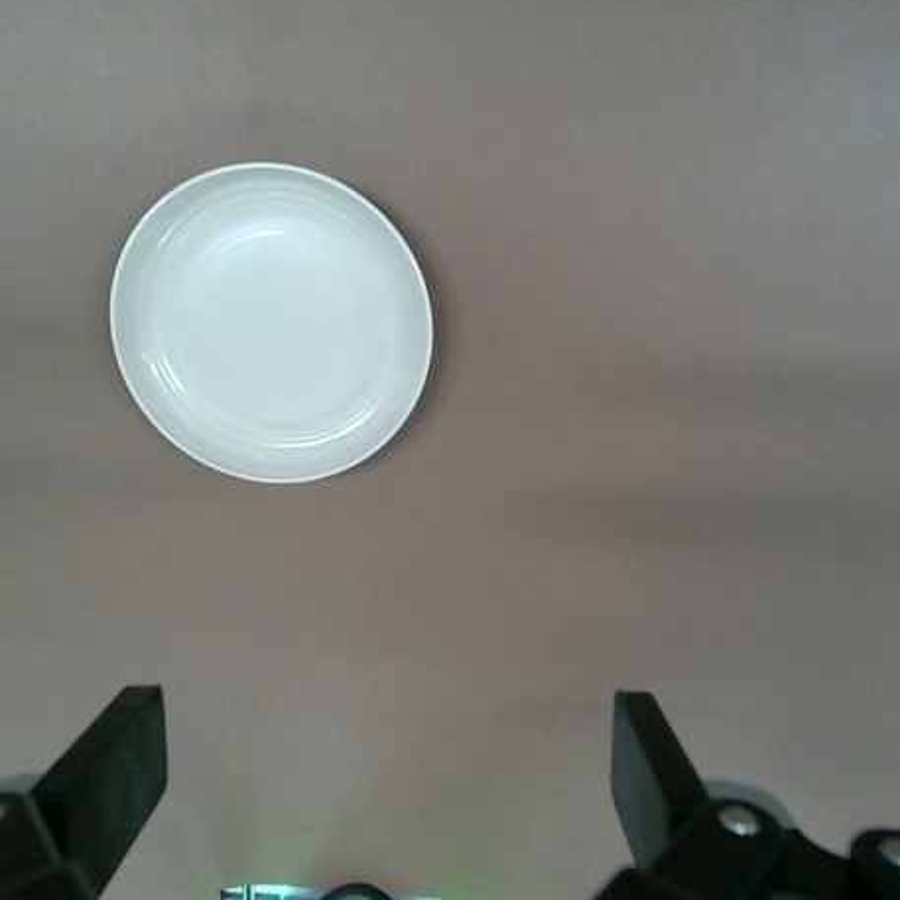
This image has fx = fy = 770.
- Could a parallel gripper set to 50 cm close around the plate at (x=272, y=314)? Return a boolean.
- true
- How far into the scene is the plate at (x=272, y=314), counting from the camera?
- Looks like 48.4 cm.
